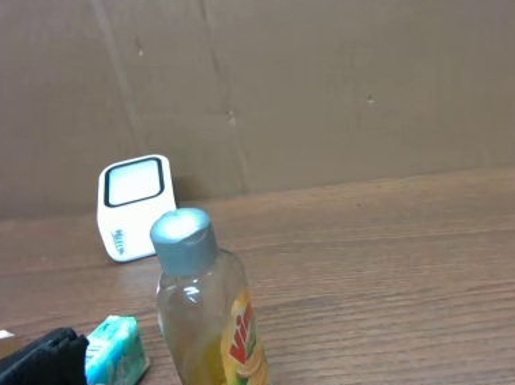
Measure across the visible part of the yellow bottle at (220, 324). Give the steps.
True size ≈ 4.7 cm
Edge pixels: (167, 341), (252, 315)
Size in the image = √((252 − 167)² + (341 − 315)²) = 89 px
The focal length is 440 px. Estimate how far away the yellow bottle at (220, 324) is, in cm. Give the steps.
Distance = focal length × true size ÷ size in the image = 440 × 4.7 ÷ 89 = 23.2 cm
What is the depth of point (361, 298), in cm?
40.4
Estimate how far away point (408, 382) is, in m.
0.312
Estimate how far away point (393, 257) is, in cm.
45.7
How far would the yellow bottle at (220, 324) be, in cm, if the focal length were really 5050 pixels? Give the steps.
Distance = focal length × true size ÷ size in the image = 5050 × 4.7 ÷ 89 = 266.7 cm
